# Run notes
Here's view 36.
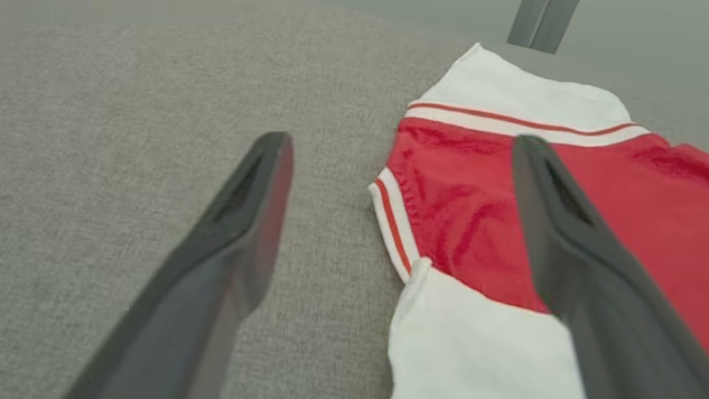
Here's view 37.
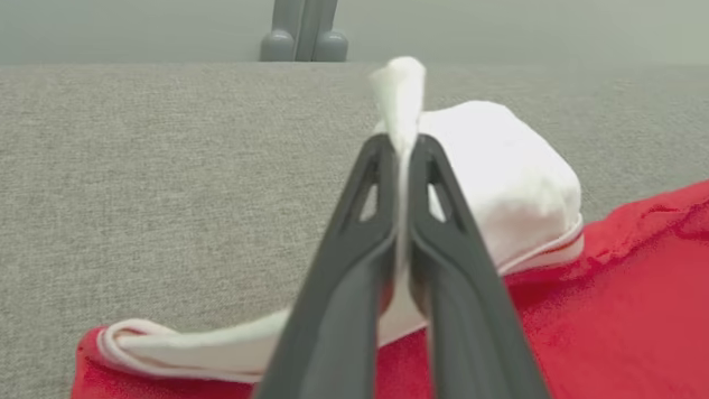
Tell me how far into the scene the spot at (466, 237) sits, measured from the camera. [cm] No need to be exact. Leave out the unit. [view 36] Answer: 25
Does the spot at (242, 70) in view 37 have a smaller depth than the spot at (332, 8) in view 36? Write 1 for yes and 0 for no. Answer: 1
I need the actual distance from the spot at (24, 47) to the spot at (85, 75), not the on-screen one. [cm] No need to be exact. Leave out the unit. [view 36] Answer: 5
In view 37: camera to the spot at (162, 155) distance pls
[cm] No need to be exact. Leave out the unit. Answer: 26
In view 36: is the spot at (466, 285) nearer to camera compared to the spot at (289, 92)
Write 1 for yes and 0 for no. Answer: 1
